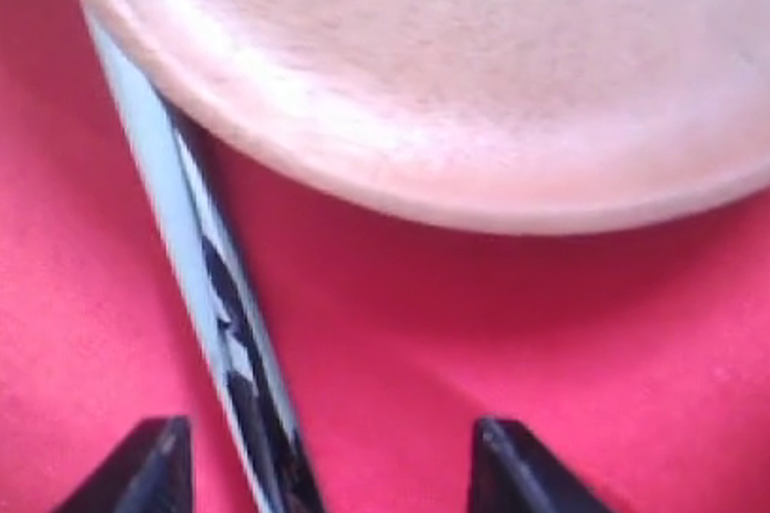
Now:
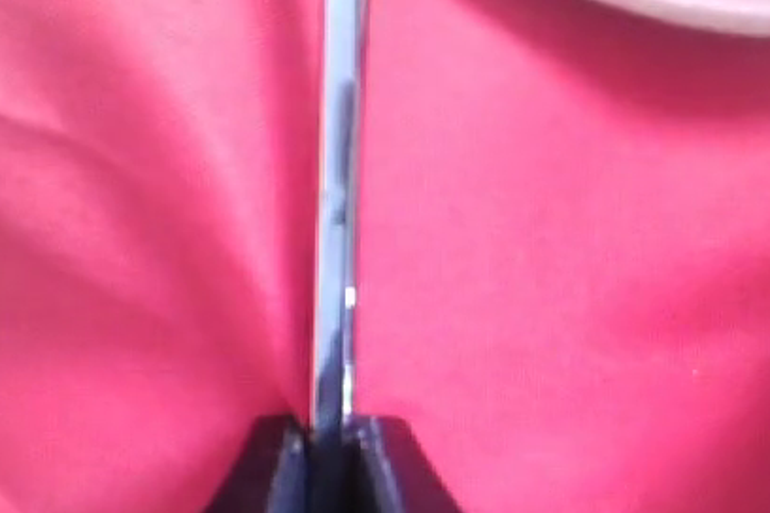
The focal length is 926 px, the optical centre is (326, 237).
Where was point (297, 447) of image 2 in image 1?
on the gripper
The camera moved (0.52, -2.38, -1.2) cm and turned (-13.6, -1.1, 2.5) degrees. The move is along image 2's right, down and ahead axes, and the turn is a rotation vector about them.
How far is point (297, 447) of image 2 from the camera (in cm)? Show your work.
Match in image 1: it moves with the camera, so can't triangulate
Depth by eye ≈ 10.4 cm
